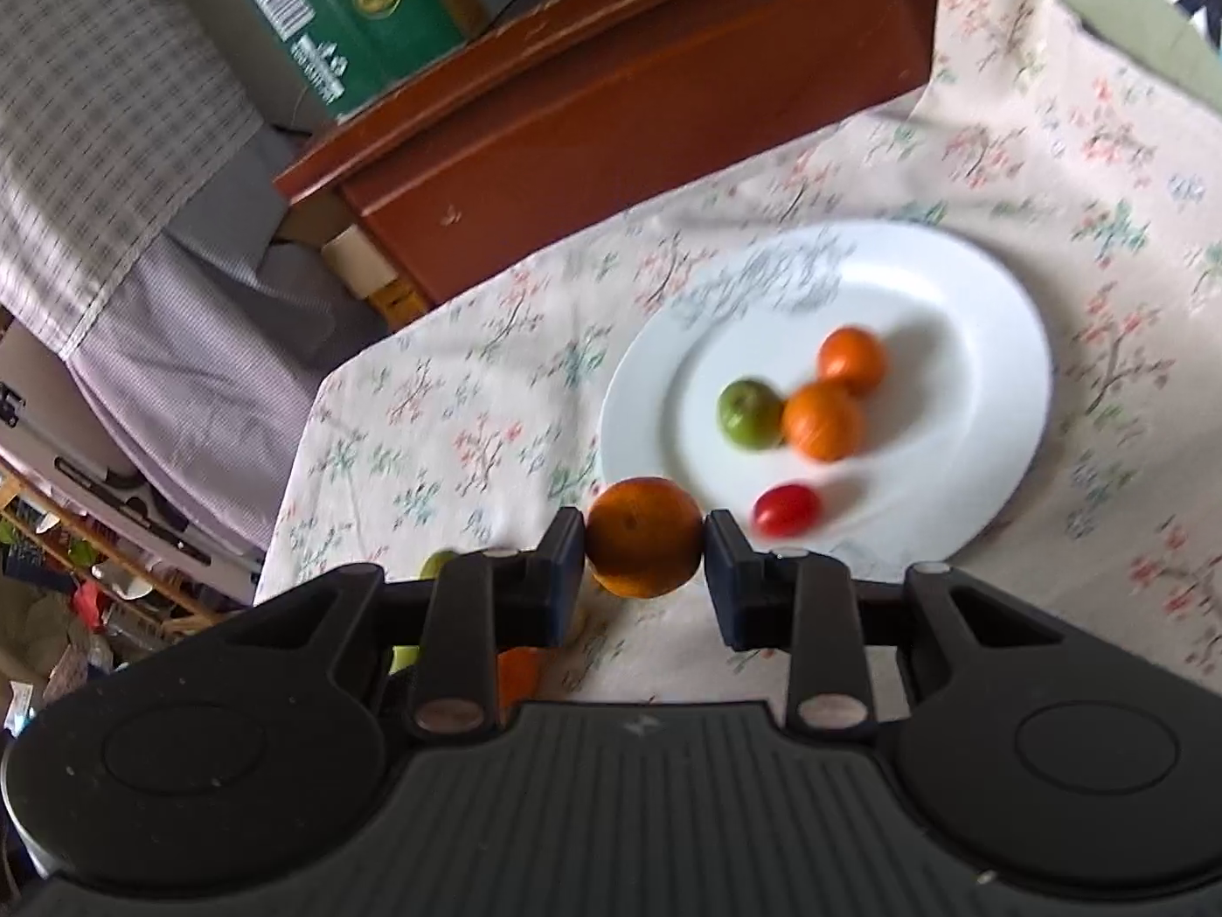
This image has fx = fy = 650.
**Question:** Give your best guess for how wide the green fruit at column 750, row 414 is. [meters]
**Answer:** 0.025 m.

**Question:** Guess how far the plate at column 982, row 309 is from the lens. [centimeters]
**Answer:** 25.4 cm.

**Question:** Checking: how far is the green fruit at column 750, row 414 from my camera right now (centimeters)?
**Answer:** 25.4 cm.

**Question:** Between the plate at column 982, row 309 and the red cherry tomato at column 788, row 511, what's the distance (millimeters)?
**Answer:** 124 mm.

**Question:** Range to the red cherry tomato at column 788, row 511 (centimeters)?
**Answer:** 23.1 cm.

